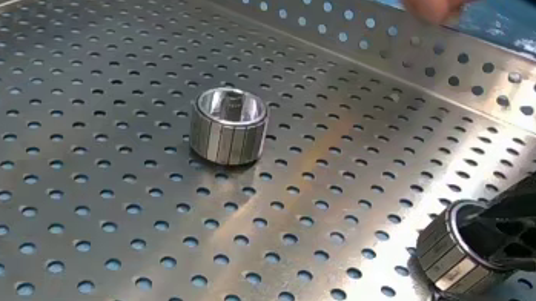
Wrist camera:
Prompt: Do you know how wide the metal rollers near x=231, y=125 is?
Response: about 3.4cm

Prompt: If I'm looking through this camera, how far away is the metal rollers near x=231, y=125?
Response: about 26.3cm

